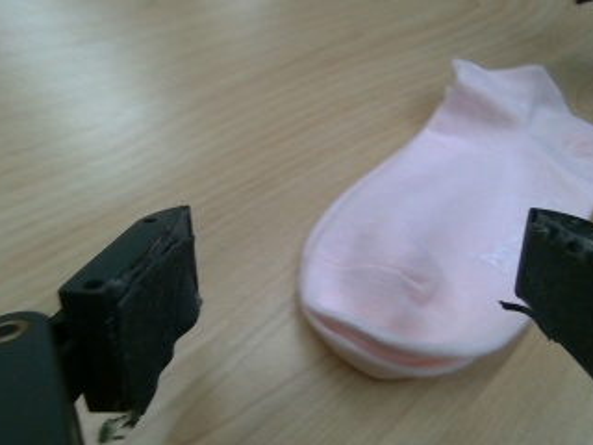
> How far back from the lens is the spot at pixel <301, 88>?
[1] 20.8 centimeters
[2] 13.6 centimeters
[1] 20.8 centimeters
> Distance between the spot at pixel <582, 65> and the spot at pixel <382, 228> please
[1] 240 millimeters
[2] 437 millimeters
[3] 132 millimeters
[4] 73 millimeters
[1] 240 millimeters
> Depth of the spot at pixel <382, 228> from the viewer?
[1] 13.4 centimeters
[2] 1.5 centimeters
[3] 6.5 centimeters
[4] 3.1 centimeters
[1] 13.4 centimeters
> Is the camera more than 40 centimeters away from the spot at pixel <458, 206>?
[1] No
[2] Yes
[1] No
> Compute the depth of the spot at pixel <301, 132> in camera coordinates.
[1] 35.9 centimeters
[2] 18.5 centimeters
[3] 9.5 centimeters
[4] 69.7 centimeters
[2] 18.5 centimeters
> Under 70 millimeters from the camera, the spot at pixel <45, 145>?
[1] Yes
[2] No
[2] No
